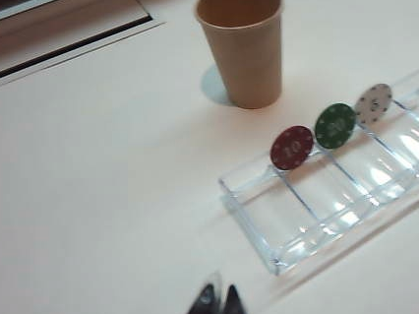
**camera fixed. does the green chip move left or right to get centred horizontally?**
Left

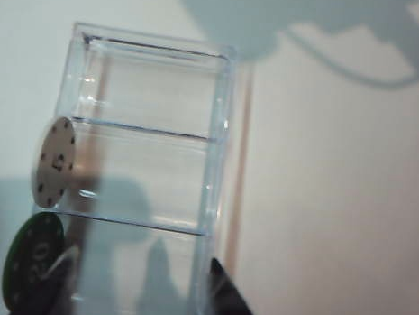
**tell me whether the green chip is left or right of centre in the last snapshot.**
Left

